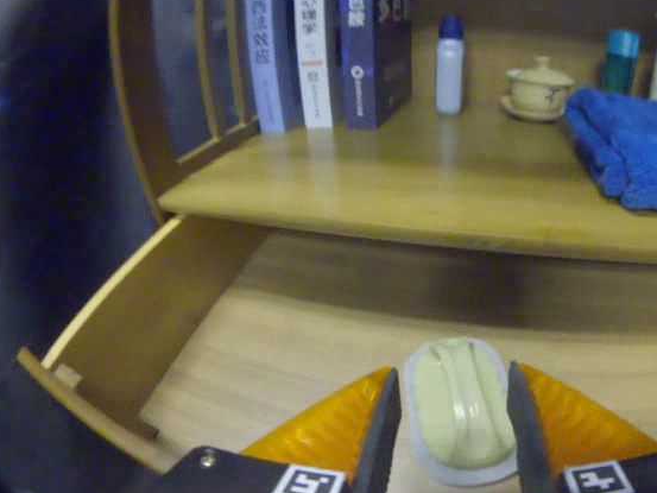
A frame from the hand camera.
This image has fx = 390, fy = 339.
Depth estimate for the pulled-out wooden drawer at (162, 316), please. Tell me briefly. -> The pulled-out wooden drawer at (162, 316) sits about 32.3 centimetres away.
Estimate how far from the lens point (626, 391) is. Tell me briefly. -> I'd say 21.1 centimetres.
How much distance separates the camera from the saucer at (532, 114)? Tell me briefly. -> 35.9 centimetres, roughly.
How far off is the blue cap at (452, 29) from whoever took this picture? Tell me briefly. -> Estimated at 35.4 centimetres.
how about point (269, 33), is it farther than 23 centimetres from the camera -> Yes.
